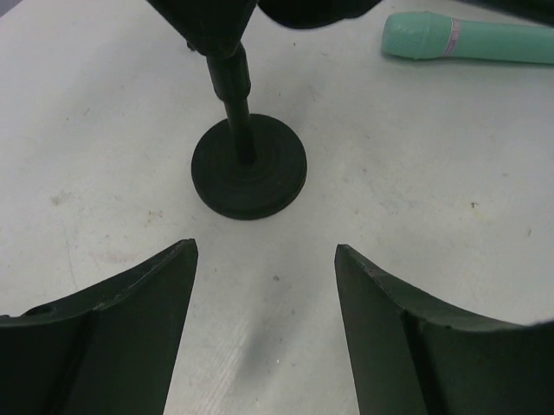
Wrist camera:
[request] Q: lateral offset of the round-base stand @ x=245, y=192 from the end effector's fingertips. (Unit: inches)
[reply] left 0.9 inches
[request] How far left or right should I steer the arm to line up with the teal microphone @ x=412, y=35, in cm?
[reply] right 14.0 centimeters
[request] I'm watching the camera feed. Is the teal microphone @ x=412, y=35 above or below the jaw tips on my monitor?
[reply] above
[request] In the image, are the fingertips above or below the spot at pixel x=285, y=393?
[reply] above
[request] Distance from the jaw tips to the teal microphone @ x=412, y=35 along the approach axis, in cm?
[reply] approx. 27.5 centimeters
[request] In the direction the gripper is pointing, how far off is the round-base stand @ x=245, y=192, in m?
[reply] approx. 0.128 meters
